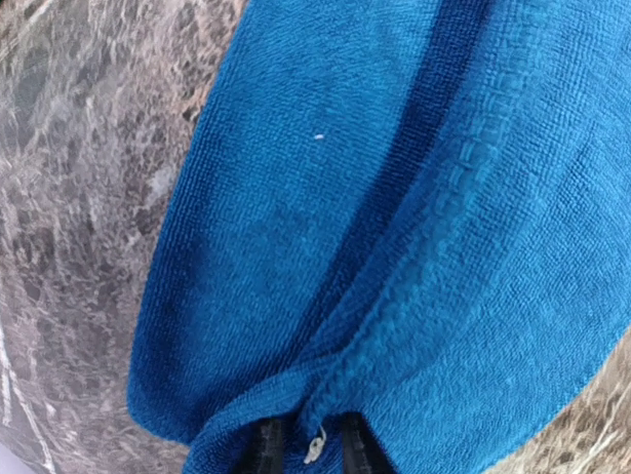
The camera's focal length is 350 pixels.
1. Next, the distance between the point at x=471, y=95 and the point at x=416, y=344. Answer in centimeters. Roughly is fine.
Close to 6 cm.
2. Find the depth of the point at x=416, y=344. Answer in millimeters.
It's roughly 87 mm from the lens.
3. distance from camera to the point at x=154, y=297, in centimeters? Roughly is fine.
9 cm or so.
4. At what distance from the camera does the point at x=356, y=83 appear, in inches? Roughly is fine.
3 in, roughly.
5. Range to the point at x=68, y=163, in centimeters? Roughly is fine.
About 9 cm from the camera.
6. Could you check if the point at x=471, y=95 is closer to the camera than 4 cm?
Nope.
